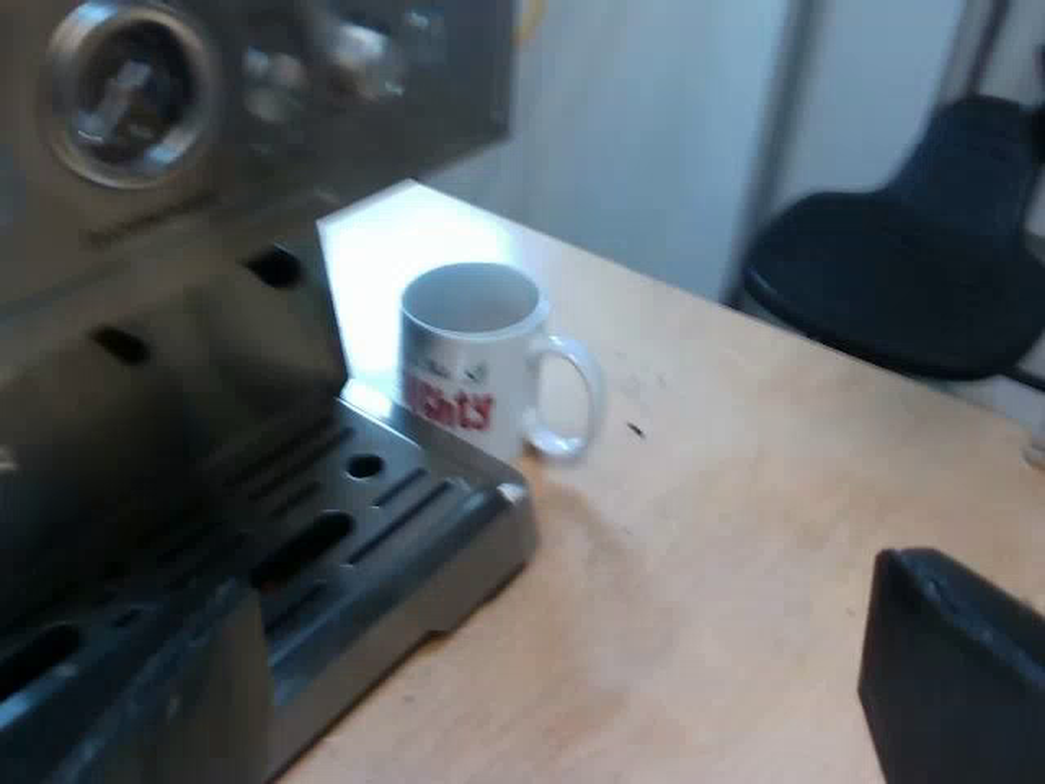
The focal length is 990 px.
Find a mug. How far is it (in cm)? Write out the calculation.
Pixel: (474, 360)
Edges: (400, 362), (596, 362)
Apparent size = 596 - 400 = 196 px
Real size ≈ 10.4 cm
Depth = focal length · real size / apparent size = 990 · 10.4 / 196 = 52.5 cm
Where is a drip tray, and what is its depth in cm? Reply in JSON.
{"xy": [409, 521], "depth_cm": 44.2}
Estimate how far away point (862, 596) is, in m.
0.500
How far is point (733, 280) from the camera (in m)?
1.424
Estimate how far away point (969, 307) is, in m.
1.066
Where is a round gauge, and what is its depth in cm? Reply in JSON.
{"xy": [128, 89], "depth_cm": 24.1}
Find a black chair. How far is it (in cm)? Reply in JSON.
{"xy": [915, 262], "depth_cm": 113.7}
